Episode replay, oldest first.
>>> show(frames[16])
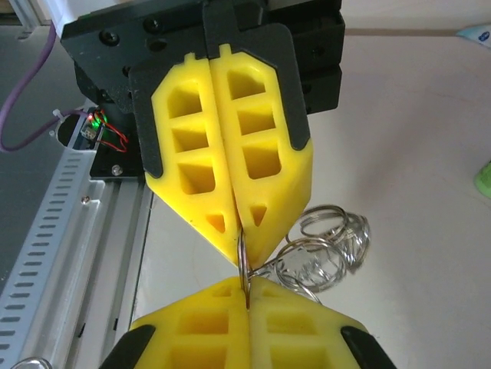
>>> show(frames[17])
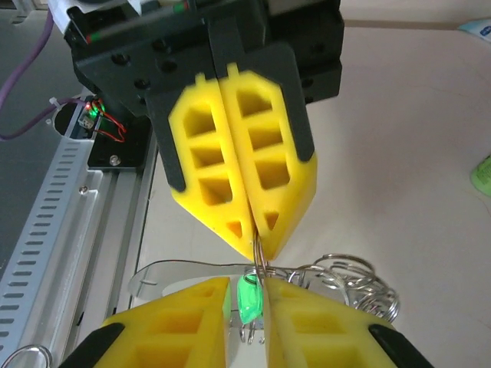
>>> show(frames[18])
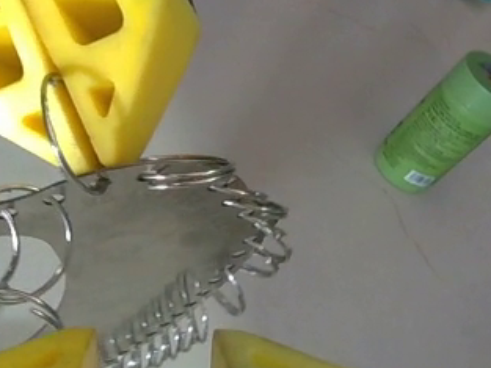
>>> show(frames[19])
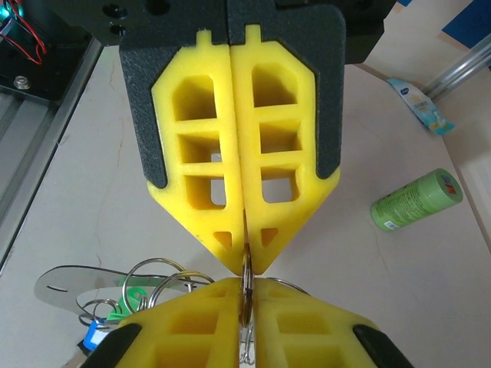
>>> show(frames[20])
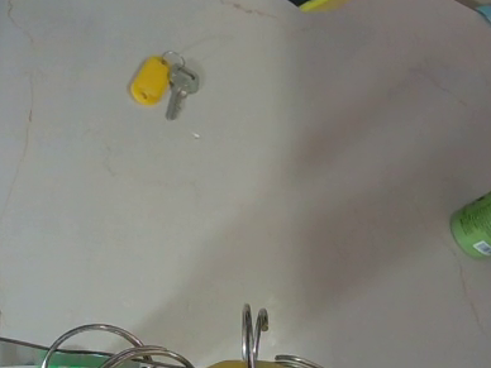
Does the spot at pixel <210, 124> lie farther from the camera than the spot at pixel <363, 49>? no
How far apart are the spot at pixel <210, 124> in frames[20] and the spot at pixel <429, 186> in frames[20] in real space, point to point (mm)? 218 mm
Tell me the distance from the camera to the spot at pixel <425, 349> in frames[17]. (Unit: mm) 275 mm
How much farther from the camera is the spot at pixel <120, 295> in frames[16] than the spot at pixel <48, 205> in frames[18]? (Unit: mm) 183 mm
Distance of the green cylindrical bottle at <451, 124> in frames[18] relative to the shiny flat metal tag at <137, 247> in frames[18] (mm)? 356 mm
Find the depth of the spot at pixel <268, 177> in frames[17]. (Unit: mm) 104 mm
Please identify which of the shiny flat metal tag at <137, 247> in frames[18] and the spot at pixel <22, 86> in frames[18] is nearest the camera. the spot at pixel <22, 86> in frames[18]
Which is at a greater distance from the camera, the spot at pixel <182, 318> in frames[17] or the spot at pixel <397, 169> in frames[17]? the spot at pixel <397, 169> in frames[17]
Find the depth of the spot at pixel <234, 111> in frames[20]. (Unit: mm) 393 mm
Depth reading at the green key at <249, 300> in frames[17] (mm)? 120 mm
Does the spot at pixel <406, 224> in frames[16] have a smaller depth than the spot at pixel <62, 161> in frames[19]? no
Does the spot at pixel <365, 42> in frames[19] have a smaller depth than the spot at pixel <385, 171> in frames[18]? yes
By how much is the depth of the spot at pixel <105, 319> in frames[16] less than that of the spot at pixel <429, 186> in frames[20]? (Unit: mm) 177 mm
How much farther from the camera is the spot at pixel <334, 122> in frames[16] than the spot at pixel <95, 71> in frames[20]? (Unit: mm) 97 mm
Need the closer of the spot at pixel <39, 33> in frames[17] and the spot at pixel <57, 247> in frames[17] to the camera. the spot at pixel <57, 247> in frames[17]
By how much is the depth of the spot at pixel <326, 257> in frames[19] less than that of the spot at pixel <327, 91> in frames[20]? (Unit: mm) 89 mm
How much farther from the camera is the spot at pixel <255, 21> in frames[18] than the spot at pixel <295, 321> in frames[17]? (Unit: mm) 479 mm
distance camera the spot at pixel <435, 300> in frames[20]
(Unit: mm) 390 mm
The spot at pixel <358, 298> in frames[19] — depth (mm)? 361 mm
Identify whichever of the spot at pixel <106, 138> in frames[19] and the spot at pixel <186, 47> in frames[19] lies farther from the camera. the spot at pixel <106, 138> in frames[19]
